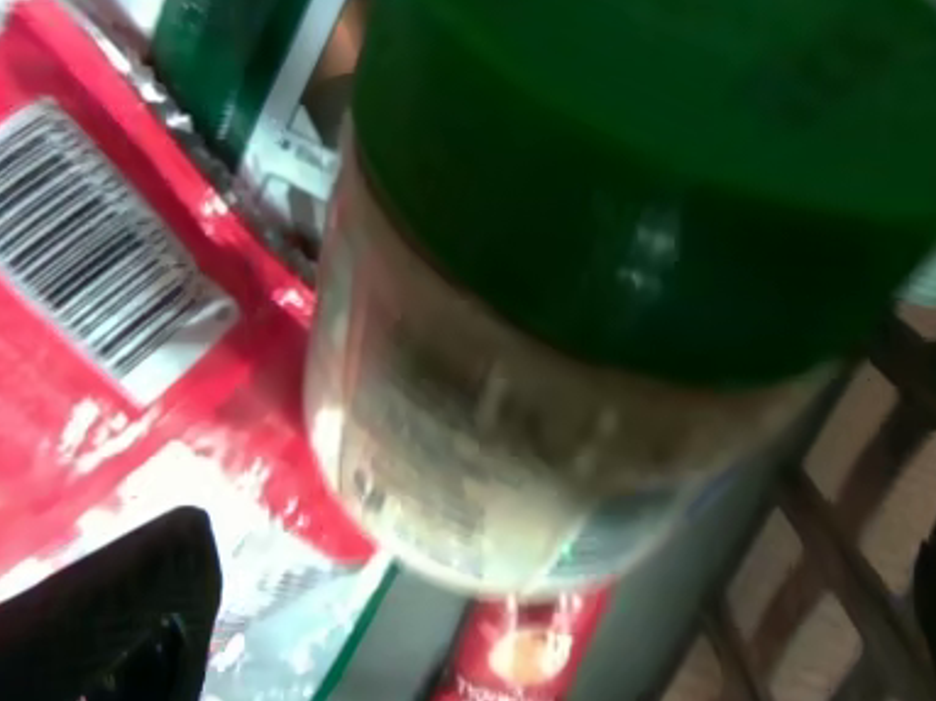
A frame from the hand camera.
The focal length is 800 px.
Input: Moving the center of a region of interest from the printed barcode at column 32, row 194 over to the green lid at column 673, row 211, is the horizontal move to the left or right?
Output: right
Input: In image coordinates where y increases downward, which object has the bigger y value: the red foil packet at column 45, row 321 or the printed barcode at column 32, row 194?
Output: the red foil packet
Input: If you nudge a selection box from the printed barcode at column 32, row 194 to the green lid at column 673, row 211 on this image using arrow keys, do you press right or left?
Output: right
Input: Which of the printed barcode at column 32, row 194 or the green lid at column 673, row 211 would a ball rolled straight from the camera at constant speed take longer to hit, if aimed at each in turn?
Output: the printed barcode
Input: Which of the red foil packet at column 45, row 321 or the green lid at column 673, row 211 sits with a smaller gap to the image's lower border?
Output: the red foil packet
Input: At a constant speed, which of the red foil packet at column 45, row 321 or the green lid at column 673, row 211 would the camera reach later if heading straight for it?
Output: the red foil packet
